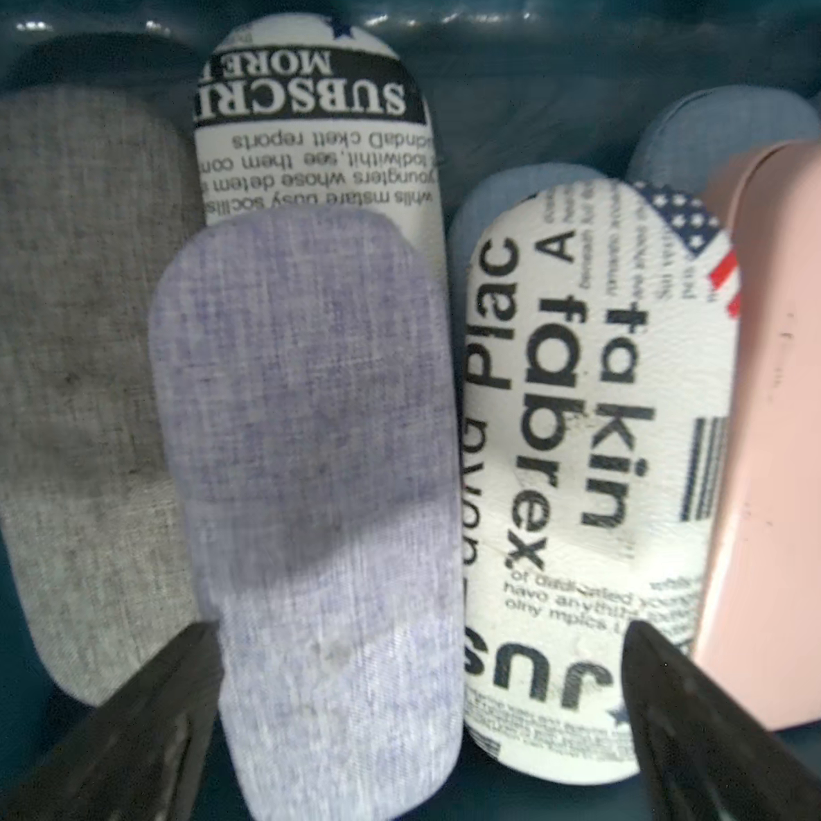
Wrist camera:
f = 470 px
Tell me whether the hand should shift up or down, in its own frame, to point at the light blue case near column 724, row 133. up
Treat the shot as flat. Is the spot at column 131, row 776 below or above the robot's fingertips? below
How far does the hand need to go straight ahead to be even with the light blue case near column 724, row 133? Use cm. 7.8
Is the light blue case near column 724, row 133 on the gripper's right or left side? right
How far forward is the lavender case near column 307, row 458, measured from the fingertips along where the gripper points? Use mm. 12
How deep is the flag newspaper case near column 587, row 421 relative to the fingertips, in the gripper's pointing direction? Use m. 0.023
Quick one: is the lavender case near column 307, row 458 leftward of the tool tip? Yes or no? yes
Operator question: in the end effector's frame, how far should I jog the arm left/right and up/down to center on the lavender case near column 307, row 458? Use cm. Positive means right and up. [-1.9, 3.7]
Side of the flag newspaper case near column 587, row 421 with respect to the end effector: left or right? right
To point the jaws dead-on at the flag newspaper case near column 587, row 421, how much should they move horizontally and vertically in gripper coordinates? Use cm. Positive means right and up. [3.8, 3.8]
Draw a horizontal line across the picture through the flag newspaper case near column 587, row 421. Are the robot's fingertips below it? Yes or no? yes
